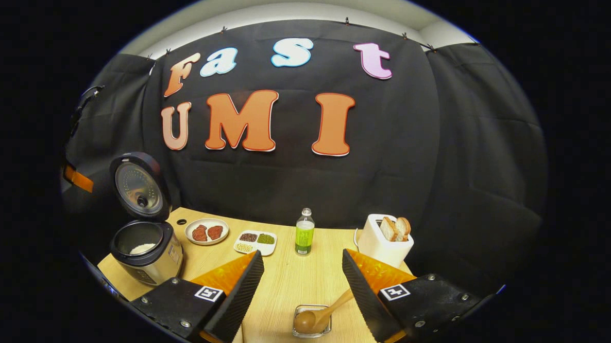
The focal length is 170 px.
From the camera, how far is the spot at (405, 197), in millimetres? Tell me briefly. Looks like 710 millimetres.
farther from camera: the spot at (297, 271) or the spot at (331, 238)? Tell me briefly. The spot at (331, 238) is deeper.
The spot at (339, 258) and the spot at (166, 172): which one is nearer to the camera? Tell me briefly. Pretty sure it's the spot at (339, 258).
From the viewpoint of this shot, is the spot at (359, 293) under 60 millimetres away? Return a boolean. false
